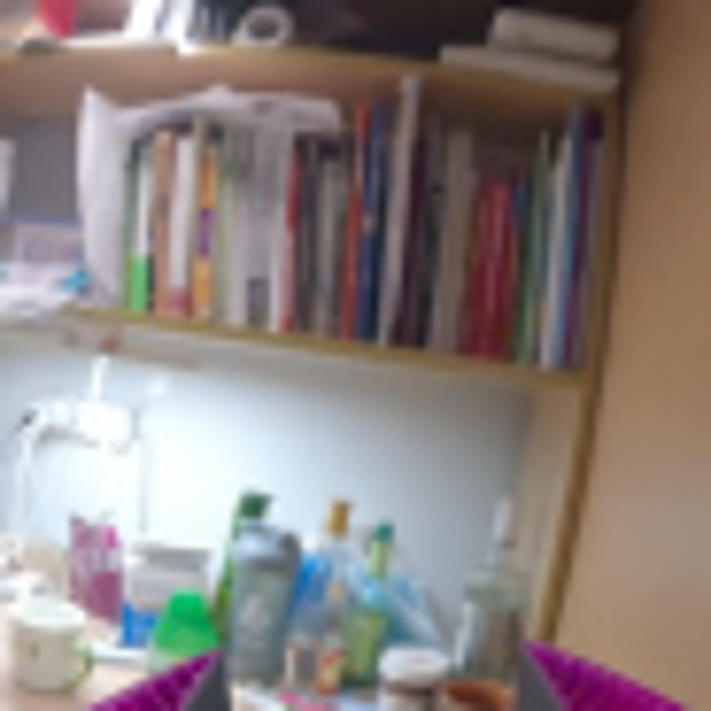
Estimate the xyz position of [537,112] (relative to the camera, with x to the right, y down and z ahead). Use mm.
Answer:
(234, -320, 823)

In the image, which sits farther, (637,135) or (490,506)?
(490,506)

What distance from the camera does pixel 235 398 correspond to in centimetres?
114.8

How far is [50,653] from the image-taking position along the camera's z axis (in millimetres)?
663

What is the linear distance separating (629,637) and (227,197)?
0.676m

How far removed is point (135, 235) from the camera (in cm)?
84.8

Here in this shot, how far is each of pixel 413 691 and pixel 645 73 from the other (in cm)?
77.5

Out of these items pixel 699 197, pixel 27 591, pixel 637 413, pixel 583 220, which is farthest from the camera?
pixel 27 591

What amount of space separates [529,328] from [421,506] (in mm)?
444

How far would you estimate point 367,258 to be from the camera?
793 mm

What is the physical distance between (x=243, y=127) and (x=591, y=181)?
1.457 feet

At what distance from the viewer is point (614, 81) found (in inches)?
28.52

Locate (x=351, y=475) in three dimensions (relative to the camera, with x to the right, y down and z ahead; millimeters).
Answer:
(-7, 202, 1133)

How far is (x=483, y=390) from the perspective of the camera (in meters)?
1.136

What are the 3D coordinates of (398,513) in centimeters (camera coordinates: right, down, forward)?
(7.2, 26.8, 112.6)

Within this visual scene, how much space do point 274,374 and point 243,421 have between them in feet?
0.314

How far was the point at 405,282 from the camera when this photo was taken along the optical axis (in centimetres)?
78.5

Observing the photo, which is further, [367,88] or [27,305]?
[367,88]

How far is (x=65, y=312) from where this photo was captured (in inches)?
30.75

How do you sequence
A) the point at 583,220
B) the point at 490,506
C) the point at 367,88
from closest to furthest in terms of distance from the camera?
the point at 583,220 < the point at 367,88 < the point at 490,506

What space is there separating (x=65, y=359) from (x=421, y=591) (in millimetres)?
753

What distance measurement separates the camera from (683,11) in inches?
22.31

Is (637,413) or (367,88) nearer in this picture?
(637,413)
